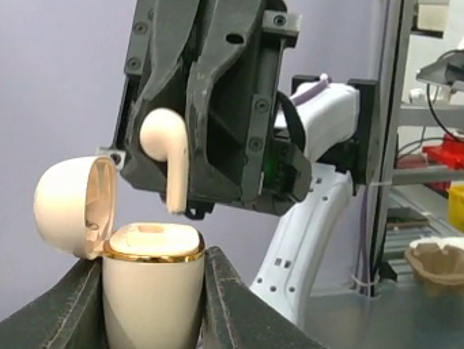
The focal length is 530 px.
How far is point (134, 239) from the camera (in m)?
0.121
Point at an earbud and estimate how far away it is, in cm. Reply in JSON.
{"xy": [165, 131], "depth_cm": 15.7}
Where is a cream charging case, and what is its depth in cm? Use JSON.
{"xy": [153, 261], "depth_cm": 11.0}
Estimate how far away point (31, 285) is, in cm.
79.6
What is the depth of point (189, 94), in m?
0.185
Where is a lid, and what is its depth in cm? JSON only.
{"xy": [74, 199], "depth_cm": 11.3}
